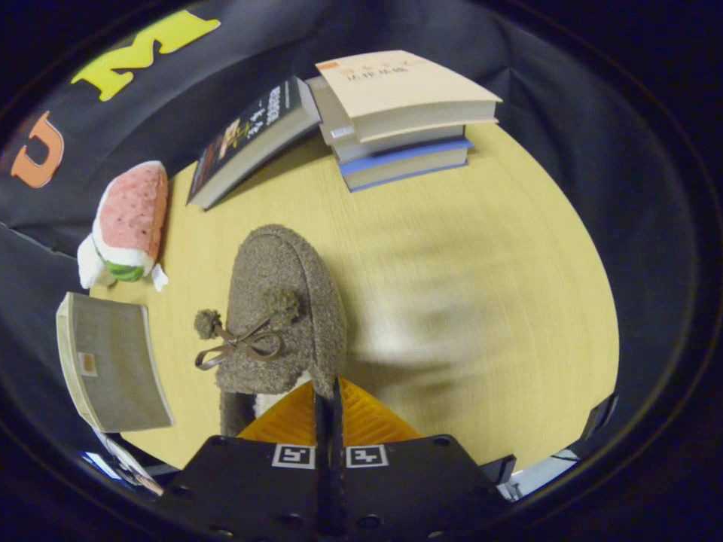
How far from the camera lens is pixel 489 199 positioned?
0.831ft

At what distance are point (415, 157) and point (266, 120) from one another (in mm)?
192

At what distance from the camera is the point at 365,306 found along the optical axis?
0.24 metres

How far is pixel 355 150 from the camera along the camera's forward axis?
9.09 inches

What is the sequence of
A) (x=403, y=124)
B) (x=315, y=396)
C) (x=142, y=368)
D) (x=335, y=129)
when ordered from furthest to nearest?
(x=142, y=368), (x=335, y=129), (x=403, y=124), (x=315, y=396)

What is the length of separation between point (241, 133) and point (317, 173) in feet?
0.46

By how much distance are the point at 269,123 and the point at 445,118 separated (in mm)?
201

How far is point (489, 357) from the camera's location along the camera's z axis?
19.2cm

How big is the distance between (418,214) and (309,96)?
22.8 centimetres

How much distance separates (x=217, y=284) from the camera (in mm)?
292

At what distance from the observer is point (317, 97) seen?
0.25 m

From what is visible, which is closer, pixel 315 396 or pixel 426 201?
pixel 315 396

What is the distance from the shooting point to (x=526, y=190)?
0.25 meters

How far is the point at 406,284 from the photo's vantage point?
23.8 centimetres

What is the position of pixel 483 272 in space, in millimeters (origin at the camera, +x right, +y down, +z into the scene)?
(124, 2, 225)

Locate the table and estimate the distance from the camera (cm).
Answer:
(488, 301), 21.3 cm

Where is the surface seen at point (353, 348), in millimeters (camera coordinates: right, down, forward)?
(-6, 86, 224)

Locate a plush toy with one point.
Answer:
(128,222)

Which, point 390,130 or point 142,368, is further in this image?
point 142,368
